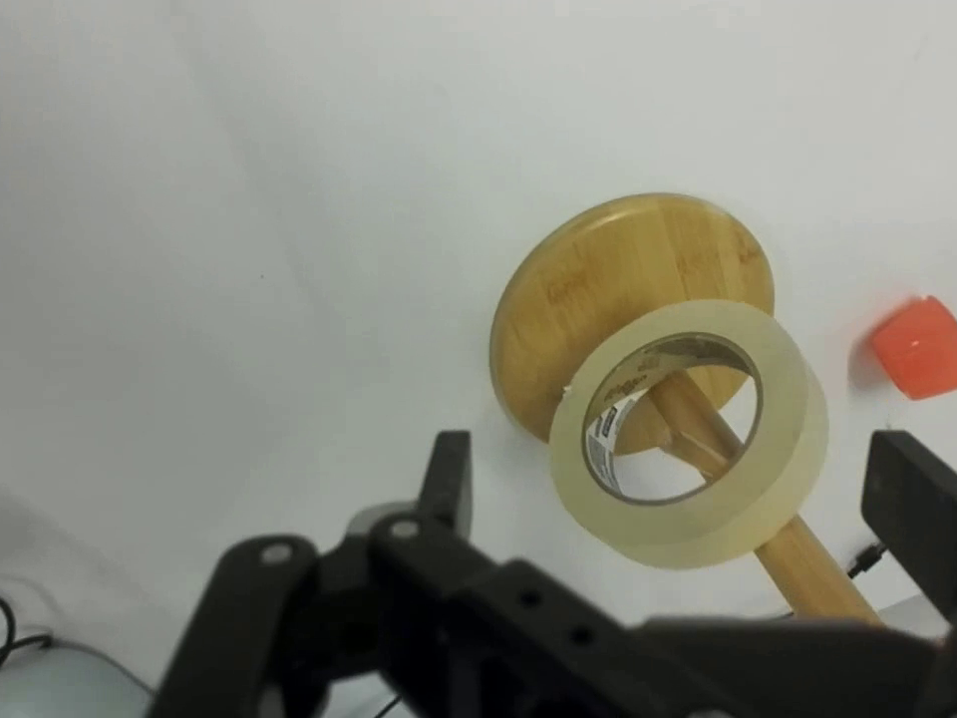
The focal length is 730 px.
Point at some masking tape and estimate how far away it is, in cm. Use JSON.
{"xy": [682, 525], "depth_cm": 27.1}
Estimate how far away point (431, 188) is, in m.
0.338
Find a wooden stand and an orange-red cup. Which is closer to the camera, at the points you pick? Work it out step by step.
Wooden stand: at (640, 254), depth ≈ 37.1 cm
Orange-red cup: at (924, 349), depth ≈ 42.3 cm
Comparison: 37.1 < 42.3
Answer: wooden stand
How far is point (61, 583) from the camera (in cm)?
40.7
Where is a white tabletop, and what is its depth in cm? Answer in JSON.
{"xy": [212, 248], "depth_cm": 32.8}
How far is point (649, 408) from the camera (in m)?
0.429
